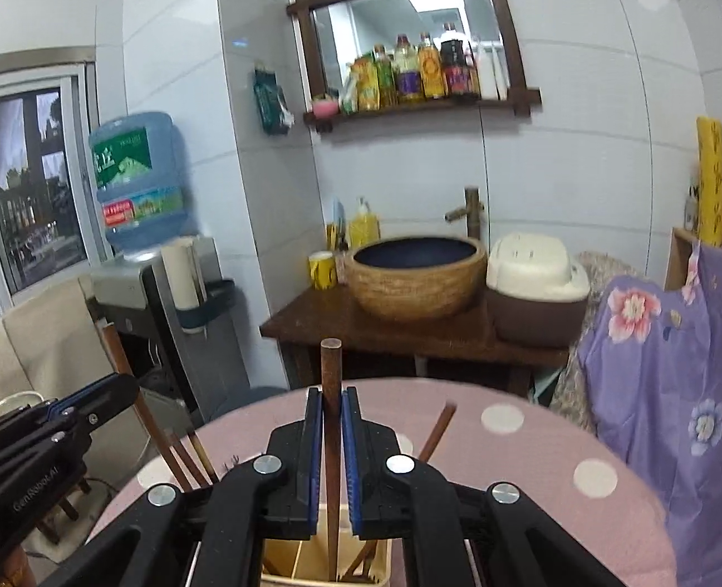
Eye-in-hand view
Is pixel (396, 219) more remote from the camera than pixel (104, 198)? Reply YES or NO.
YES
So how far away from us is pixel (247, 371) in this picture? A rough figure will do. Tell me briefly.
Pixel (247, 371) appears at a camera distance of 1127 mm.
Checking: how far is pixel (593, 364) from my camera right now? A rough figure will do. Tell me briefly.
From the viewpoint of this photo, pixel (593, 364) is 588 mm away.
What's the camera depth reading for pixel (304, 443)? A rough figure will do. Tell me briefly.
Pixel (304, 443) lies at roughly 87 mm from the camera.
